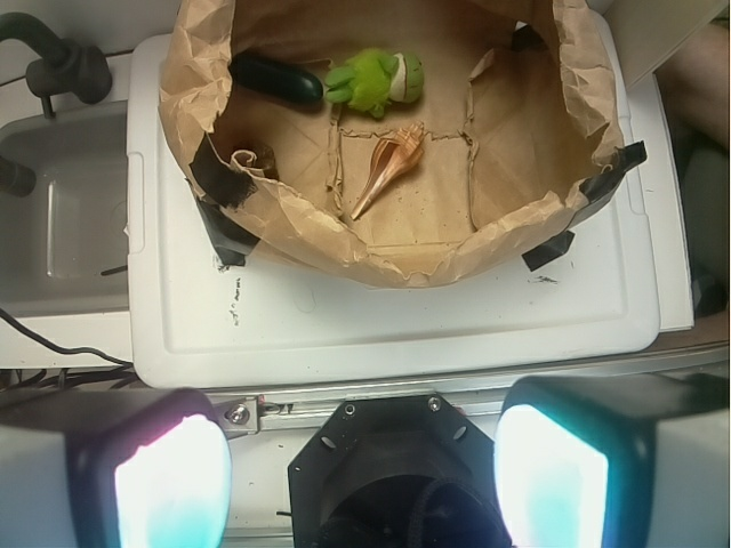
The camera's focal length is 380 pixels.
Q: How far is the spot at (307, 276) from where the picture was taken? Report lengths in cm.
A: 28.7
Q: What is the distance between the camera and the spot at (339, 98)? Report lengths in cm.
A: 27.5
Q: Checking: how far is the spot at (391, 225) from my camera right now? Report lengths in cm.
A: 29.2
